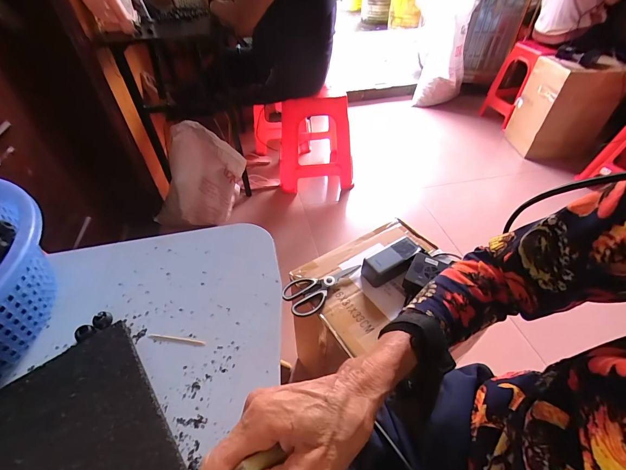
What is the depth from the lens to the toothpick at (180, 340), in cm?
31.4
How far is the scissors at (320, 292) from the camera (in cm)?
64.9
